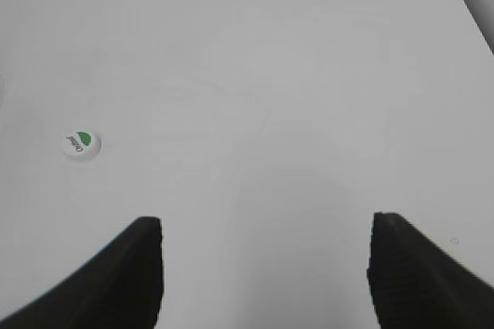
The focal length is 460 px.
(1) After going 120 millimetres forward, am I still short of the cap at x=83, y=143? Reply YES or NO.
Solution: YES
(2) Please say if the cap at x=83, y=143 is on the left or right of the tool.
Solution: Left
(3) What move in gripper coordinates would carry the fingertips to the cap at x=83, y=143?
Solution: 160 millimetres left, then 88 millimetres down, then 280 millimetres forward
